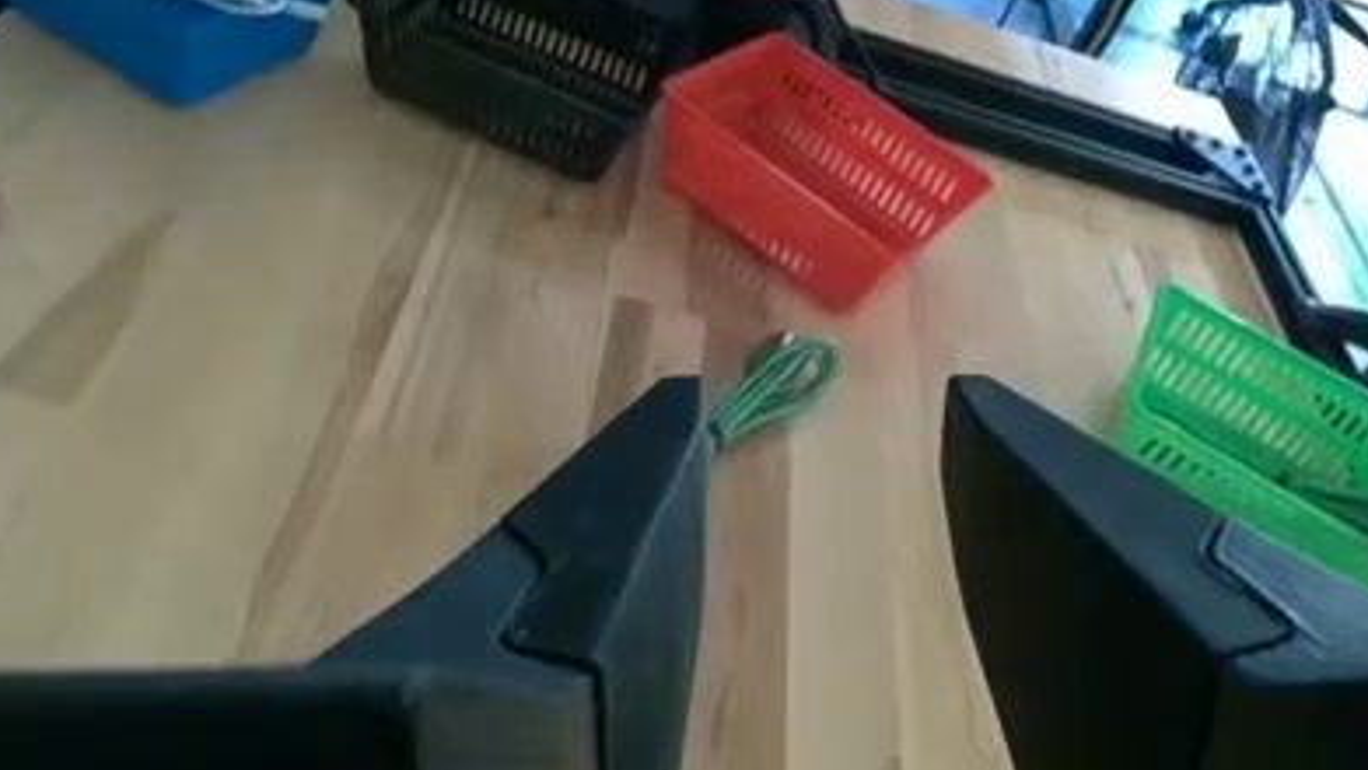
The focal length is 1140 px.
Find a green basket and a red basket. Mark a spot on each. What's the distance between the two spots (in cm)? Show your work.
Green basket: pixel (1243, 418), depth ≈ 59.1 cm
Red basket: pixel (830, 225), depth ≈ 54.9 cm
Gap in the image plane ≈ 24.2 cm
Depth gap = 59.1 - 54.9 = 4.2 cm
Straight-line distance = sqrt(gap in the image plane^2 + depth gap^2) = sqrt(24.2^2 + 4.2^2) = 24.6 cm
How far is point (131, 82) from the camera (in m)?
0.533
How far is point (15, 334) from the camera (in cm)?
41.6
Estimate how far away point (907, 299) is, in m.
0.600
